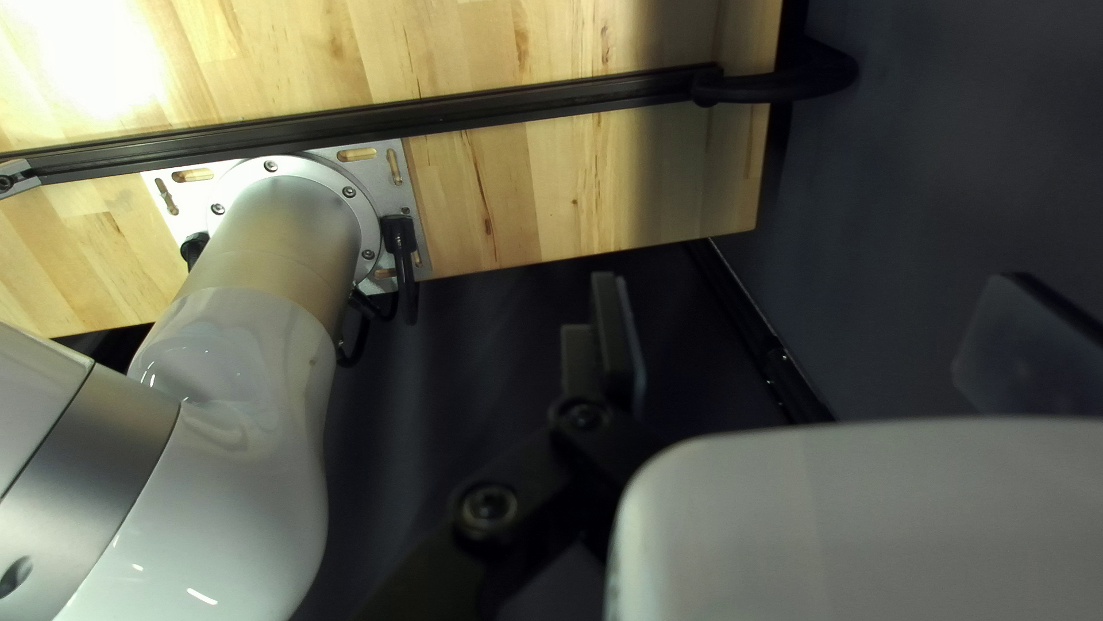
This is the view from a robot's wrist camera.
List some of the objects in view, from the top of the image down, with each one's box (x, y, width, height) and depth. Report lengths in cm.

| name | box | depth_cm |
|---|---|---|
| black metal rail | [0, 63, 717, 122] | 42.3 |
| black metal rail | [683, 238, 153, 186] | 61.8 |

